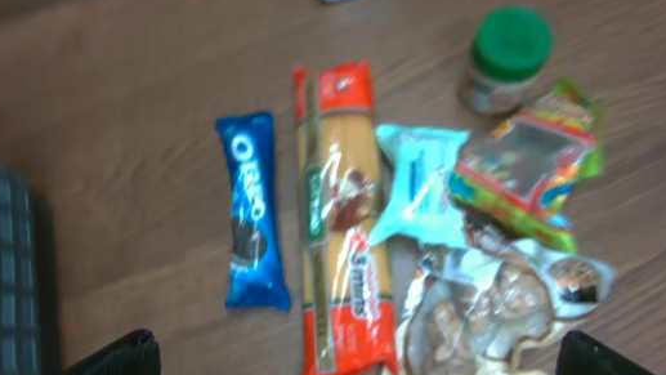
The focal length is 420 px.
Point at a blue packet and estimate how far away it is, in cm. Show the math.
Location: (245, 132)
Edge pixels: (247, 115), (258, 306)
Apparent size = √((258 - 247)² + (306 - 115)²) = 191 px
Real size ≈ 18.2 cm
Distance = focal length · real size / apparent size = 420 · 18.2 / 191 = 40.0 cm
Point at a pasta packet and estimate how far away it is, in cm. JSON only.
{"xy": [521, 170], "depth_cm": 35.8}
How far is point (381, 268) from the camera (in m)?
0.355
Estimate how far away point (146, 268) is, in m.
0.411
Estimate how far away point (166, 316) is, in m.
0.396
